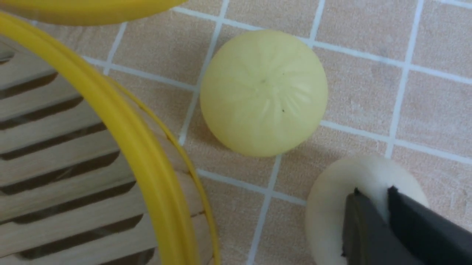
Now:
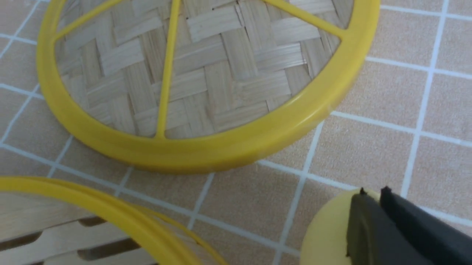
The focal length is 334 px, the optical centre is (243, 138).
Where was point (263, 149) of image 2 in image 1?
out of view
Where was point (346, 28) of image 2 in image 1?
out of view
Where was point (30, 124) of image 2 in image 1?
out of view
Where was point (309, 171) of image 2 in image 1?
[225, 16]
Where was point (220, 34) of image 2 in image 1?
out of view
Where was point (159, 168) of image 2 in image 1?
[63, 14]
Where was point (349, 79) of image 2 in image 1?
out of view
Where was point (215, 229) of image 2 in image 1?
[131, 77]
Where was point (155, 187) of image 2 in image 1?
[63, 40]
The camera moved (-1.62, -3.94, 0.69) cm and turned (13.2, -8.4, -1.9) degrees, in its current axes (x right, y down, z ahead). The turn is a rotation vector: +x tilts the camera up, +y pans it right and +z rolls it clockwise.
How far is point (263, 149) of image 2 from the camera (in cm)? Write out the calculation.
Match in image 1: out of view, so can't triangulate
Depth by eye ≈ 17.4 cm
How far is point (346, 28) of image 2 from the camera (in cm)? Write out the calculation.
Match in image 1: out of view, so can't triangulate
Depth by eye ≈ 18.3 cm
